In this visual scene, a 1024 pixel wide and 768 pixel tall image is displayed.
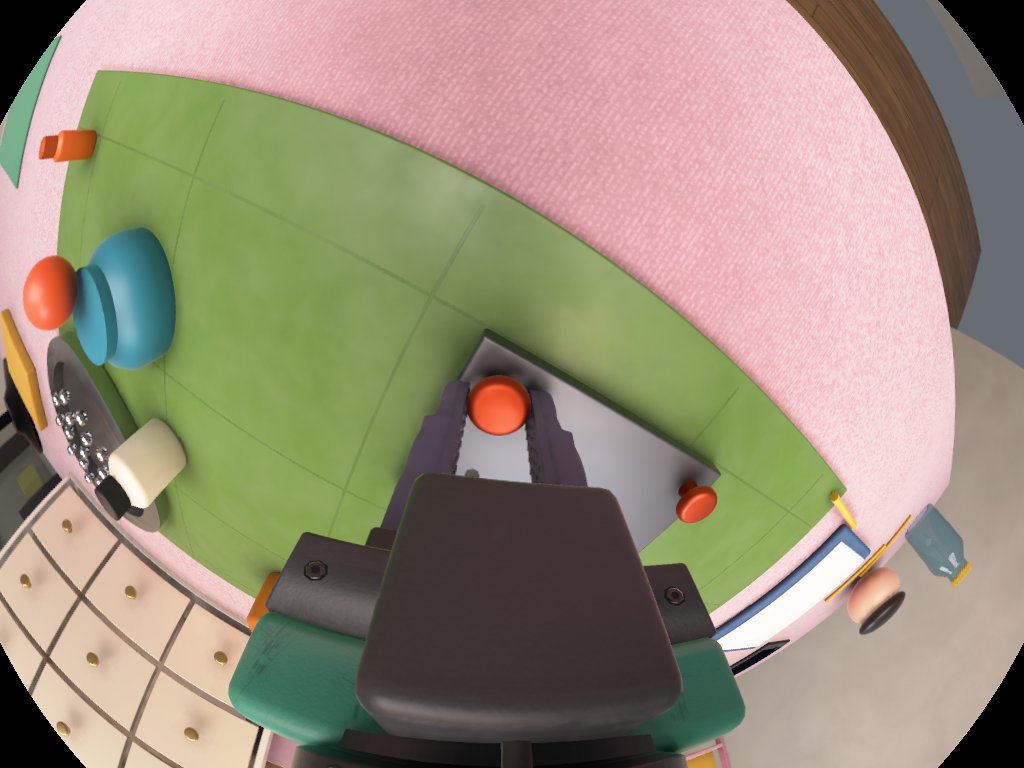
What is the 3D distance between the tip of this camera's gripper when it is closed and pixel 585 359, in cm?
5.0

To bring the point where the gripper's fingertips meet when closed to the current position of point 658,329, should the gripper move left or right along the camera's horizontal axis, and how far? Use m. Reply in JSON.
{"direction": "right", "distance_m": 0.083}

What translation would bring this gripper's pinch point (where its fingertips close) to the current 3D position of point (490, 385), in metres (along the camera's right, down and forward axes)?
(-0.002, -0.008, -0.027)

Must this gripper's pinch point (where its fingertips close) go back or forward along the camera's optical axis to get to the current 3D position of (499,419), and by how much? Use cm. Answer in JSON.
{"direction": "back", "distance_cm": 2.1}

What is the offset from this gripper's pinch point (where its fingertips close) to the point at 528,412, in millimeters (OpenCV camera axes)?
(14, 4, -20)

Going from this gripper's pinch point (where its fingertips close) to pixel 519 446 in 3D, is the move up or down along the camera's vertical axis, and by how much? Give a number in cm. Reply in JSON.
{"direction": "down", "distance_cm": 2.5}

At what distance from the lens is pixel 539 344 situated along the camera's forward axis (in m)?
0.171

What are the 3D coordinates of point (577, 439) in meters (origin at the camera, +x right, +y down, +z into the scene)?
(0.035, 0.029, 0.180)

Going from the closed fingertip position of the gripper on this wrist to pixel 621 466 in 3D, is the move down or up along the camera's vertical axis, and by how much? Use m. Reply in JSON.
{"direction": "down", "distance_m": 0.039}

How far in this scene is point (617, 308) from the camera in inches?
6.44

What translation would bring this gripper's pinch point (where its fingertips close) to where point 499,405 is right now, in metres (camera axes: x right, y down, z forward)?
(0.002, 0.001, -0.024)

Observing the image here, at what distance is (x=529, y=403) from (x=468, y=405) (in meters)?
0.026

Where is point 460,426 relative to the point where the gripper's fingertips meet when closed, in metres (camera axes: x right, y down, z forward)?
(-0.012, 0.008, -0.040)

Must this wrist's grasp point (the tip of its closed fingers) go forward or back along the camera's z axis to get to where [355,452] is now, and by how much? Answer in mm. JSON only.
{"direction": "forward", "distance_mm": 31}

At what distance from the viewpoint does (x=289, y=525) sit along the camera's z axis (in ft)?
0.770

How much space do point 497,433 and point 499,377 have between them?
2.5 cm

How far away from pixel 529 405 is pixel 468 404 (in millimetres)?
26

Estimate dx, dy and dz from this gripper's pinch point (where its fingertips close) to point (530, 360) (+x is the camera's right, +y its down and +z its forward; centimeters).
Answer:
(1.6, -1.9, -0.7)

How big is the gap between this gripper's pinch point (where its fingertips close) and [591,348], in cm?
5.4

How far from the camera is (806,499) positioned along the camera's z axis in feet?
0.785
